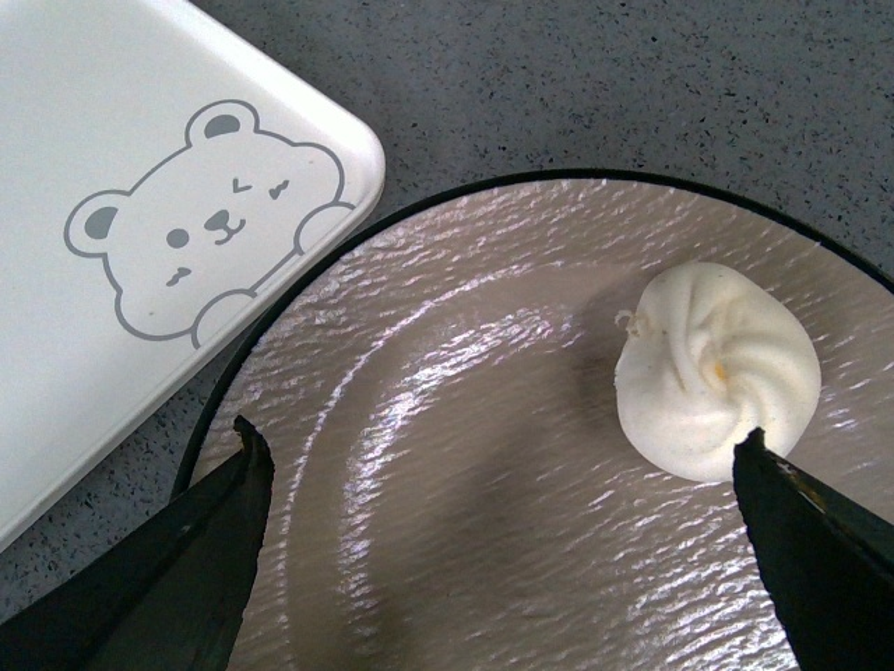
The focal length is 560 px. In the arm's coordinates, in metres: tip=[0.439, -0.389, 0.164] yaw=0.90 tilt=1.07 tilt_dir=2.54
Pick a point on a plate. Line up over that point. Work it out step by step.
Plate: at (470, 517)
Spot straight below the gripper: (499, 537)
Error right in the picture: about -0.009 m
Error up in the picture: about 0.006 m
Picture right, in the arm's axes = (cos(yaw), sin(yaw)) = (cos(0.90), sin(0.90)) = (0.622, 0.783)
Picture up, in the arm's axes = (-sin(yaw), cos(yaw)) = (-0.783, 0.622)
Move = error right * picture right + error up * picture up = -0.009 * (0.622, 0.783) + 0.006 * (-0.783, 0.622) = (-0.010, -0.003) m
New position = tip + move = (0.439, -0.389) + (-0.010, -0.003) = (0.429, -0.392) m
Distance to move = sqrt((-0.010)^2 + (-0.003)^2) = 0.010 m
Lined up before the move (within 0.02 m)? 0.010 < 0.02, so yes
